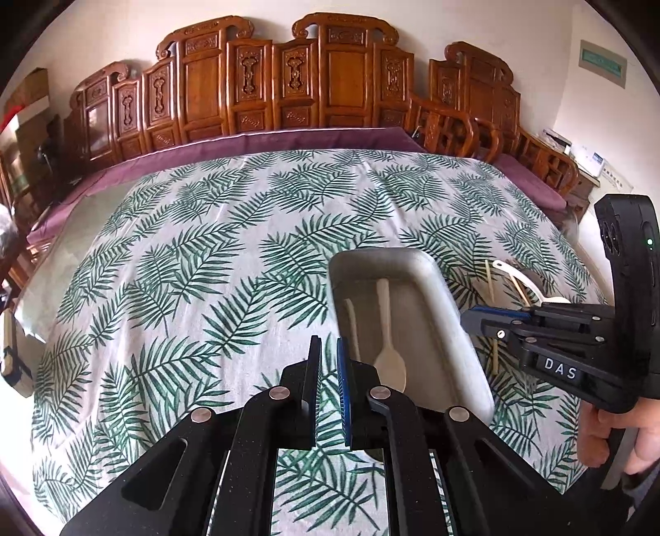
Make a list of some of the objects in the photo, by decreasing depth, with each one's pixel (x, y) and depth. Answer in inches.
1. purple seat cushion: [390, 139], 39.2 in
2. white spoon: [503, 266], 13.1 in
3. metal tray: [444, 370], 9.5 in
4. white spoon: [390, 366], 9.5 in

